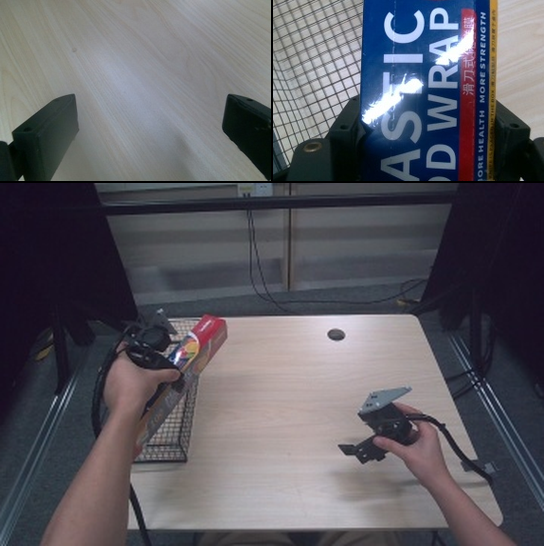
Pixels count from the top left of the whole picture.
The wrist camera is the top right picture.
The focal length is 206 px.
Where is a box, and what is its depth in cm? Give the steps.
Position in the image: (423, 76)
Edge pixels: (360, 93), (494, 96)
Size in pixels = √((494 - 360)² + (96 - 93)²) = 134 px
True size ≈ 5.1 cm
Distance = focal length × true size / size in pixels = 206 × 5.1 / 134 = 7.8 cm
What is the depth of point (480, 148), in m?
0.076
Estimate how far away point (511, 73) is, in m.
0.256
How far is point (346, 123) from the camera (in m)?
0.077
